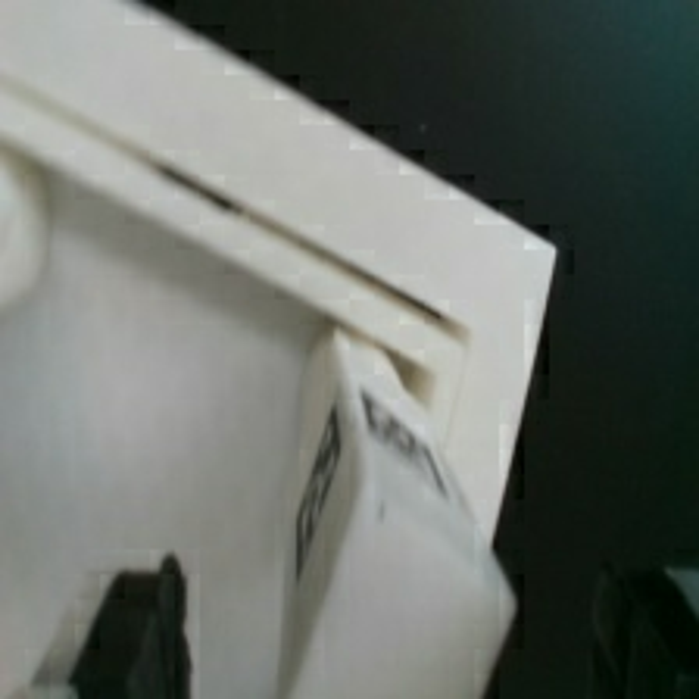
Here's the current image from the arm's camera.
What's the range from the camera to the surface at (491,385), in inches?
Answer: ~5.7 inches.
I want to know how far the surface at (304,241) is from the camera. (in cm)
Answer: ~13.5 centimeters.
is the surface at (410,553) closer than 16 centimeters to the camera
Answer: Yes.
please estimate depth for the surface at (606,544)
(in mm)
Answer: ~189 millimeters.
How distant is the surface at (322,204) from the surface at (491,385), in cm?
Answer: ~5.8 centimeters.
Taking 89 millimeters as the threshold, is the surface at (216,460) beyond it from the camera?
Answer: Yes.
